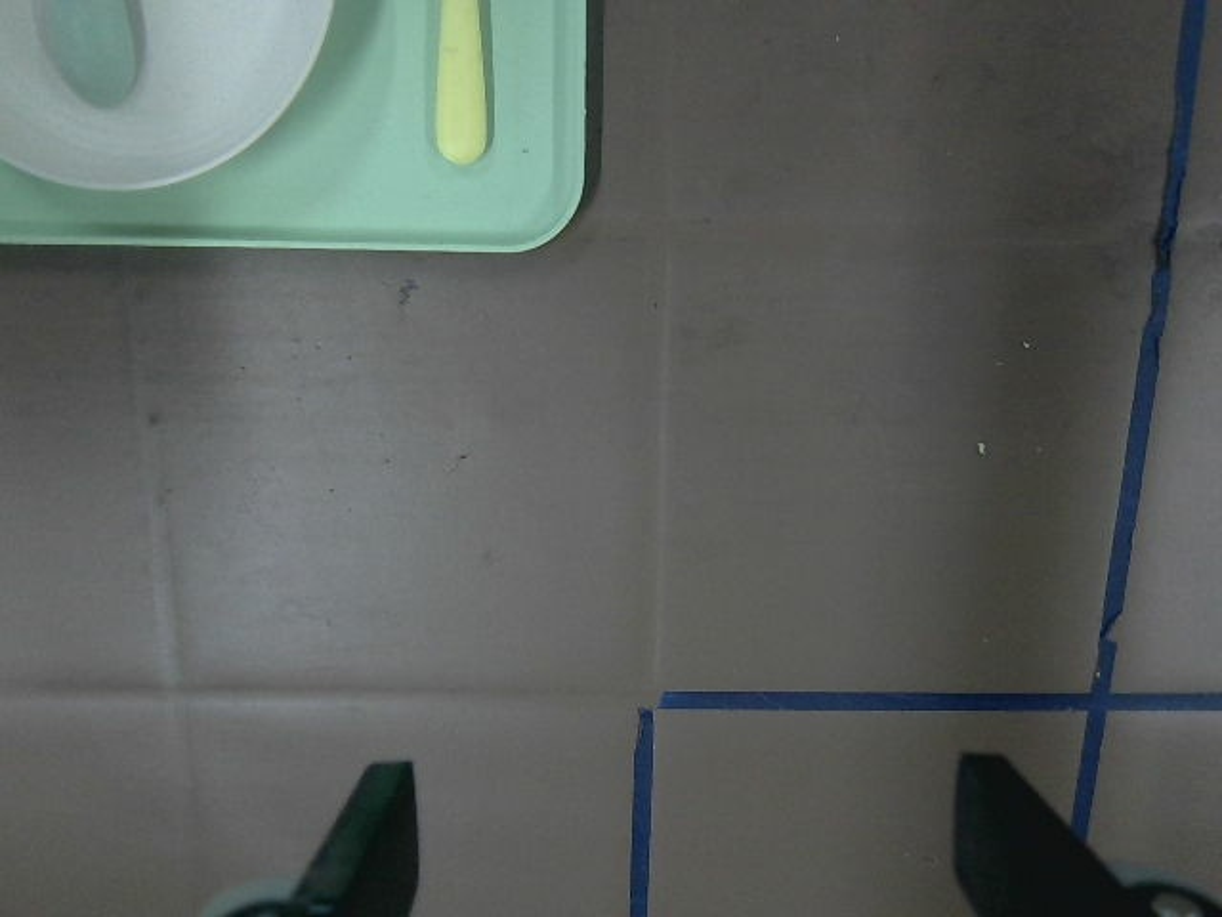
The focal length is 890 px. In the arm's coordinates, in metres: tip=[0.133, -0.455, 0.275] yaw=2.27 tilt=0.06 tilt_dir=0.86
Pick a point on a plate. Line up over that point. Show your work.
Plate: pixel (226, 65)
Where the gripper would land: (638, 489)
Offset right in the picture ≈ -0.177 m
Offset up in the picture ≈ 0.196 m
Picture right, in the arm's axes = (cos(yaw), sin(yaw)) = (cos(2.27), sin(2.27)) = (-0.644, 0.765)
Picture up, in the arm's axes = (-sin(yaw), cos(yaw)) = (-0.765, -0.644)
Move = offset right × picture right + offset up × picture up = -0.177 × (-0.644, 0.765) + 0.196 × (-0.765, -0.644) = (-0.036, -0.262) m
Goal = tip + move = (0.133, -0.455) + (-0.036, -0.262) = (0.097, -0.717) m
Length of the move = √((-0.036)² + (-0.262)²) = 0.264 m
Lined up before the move (within 0.02 m)? 0.264 ≥ 0.02, so no
